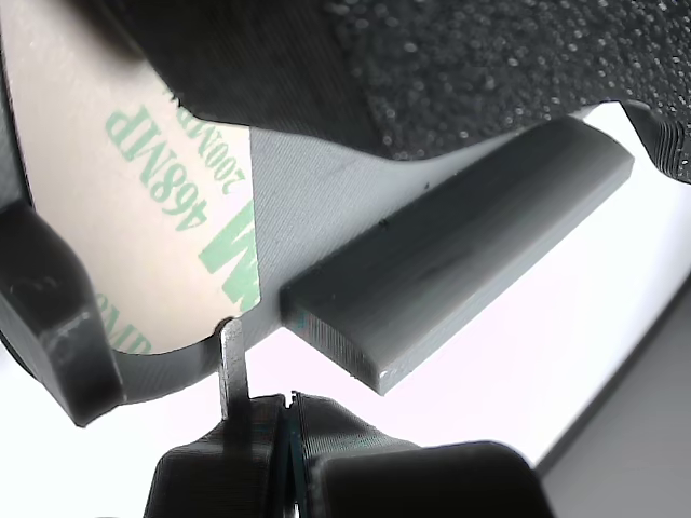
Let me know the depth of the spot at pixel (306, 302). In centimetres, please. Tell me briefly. Around 11.3 centimetres.
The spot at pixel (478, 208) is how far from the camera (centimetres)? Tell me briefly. It's 13.3 centimetres away.
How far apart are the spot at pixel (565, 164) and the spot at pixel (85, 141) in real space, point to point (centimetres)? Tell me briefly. The distance is about 10.3 centimetres.
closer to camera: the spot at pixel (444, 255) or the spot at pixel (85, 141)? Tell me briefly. The spot at pixel (85, 141), it seems.
